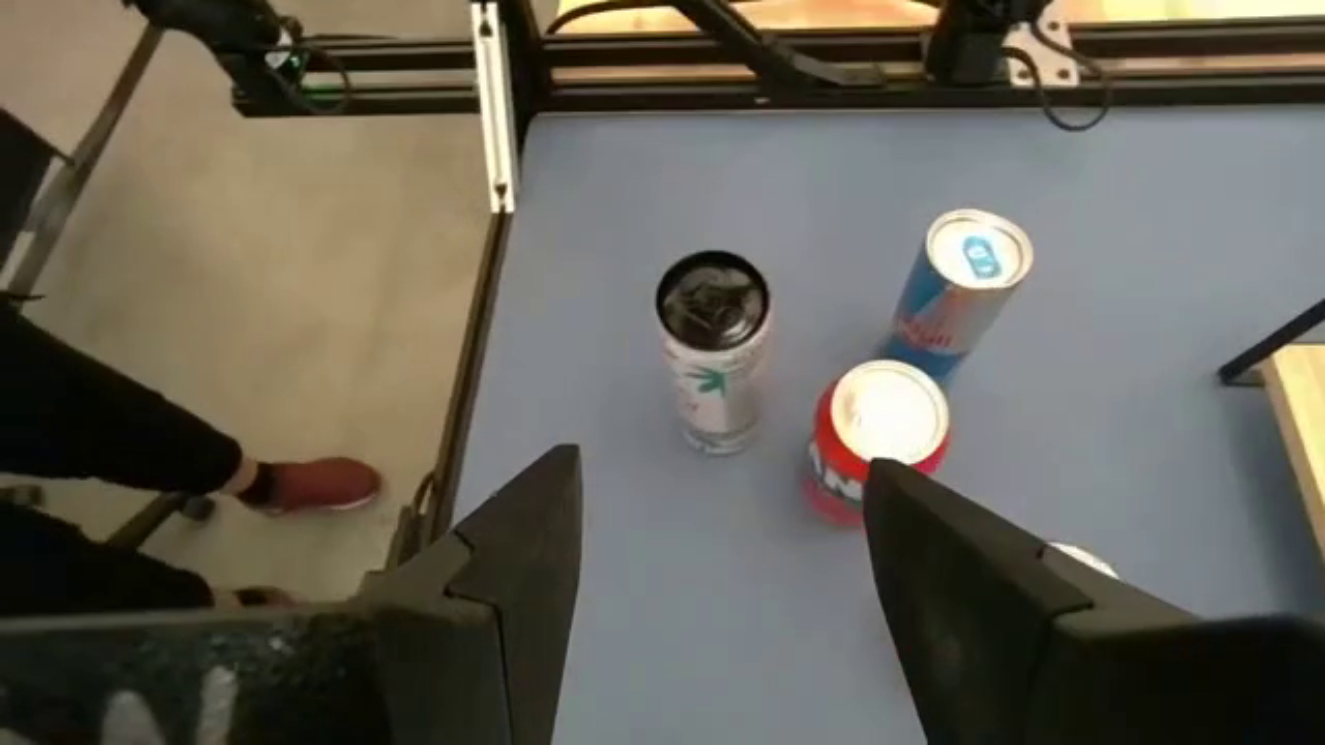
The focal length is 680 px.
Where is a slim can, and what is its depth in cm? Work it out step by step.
Pixel: (715, 303)
Opposite edges: (669, 362), (766, 342)
Span in pixels = √((766 - 669)² + (362 - 342)²) = 99 px
Actual span ≈ 4.8 cm
Depth = focal length × actual span / span in pixels = 680 × 4.8 / 99 = 33.0 cm
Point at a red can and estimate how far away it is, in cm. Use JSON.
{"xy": [880, 412], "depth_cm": 32.1}
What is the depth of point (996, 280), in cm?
33.2
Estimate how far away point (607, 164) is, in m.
0.564
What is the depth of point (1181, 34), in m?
0.535
